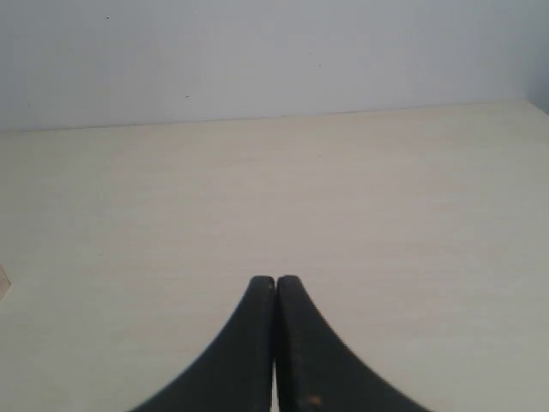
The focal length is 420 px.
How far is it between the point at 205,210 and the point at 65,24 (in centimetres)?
33.6

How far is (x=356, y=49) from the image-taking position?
60.3 centimetres

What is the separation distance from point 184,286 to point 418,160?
326 millimetres

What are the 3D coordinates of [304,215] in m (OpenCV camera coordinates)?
(0.034, 0.027, 0.451)

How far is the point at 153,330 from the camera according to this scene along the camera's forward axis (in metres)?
0.34

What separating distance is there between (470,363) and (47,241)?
15.76 inches

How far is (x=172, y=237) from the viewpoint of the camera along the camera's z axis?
1.417 feet

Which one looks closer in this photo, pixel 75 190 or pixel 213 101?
pixel 75 190

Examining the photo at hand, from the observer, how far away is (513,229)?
16.28 inches

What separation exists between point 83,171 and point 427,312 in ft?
1.47

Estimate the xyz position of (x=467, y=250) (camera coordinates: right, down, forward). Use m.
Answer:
(0.179, 0.055, 0.393)

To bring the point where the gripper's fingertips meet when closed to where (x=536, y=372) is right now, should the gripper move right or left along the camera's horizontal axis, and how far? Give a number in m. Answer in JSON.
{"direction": "right", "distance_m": 0.181}

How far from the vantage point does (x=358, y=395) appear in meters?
0.07

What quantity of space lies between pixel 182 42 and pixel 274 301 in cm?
55.9

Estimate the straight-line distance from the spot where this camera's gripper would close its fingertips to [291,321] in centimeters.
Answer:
3.0

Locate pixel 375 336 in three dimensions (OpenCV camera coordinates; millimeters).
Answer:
(77, 110, 322)

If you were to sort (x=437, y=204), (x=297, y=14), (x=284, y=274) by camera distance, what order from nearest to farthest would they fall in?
(x=284, y=274) → (x=437, y=204) → (x=297, y=14)

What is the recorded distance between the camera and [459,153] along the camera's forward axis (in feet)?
1.77

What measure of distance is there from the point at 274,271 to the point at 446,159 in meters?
0.28

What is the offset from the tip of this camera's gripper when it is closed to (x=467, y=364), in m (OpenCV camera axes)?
(0.137, 0.090, 0.179)

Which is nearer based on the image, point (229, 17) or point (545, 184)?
point (545, 184)

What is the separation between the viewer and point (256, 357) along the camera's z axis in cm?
7.7

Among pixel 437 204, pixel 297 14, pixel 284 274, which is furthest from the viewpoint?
pixel 297 14

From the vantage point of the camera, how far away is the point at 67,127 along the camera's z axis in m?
0.67

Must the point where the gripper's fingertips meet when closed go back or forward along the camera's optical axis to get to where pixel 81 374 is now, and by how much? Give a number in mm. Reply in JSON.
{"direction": "forward", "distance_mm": 189}

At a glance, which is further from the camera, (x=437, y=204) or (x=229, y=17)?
(x=229, y=17)

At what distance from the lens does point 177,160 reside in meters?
0.57
